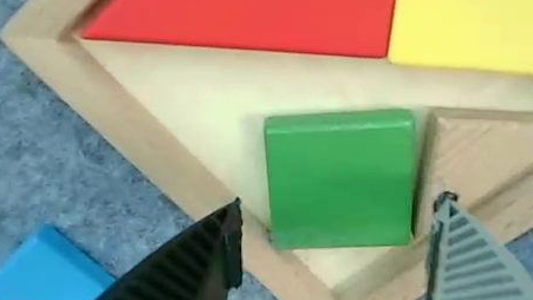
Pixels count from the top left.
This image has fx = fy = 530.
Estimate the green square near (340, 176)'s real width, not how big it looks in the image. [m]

Approximately 0.035 m.

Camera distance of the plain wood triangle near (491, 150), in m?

Approximately 0.128 m.

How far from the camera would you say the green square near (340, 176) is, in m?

Approximately 0.131 m.

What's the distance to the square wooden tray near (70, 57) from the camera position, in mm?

Approximately 122 mm.

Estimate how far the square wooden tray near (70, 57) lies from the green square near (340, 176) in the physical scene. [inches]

Approximately 2.7 in.

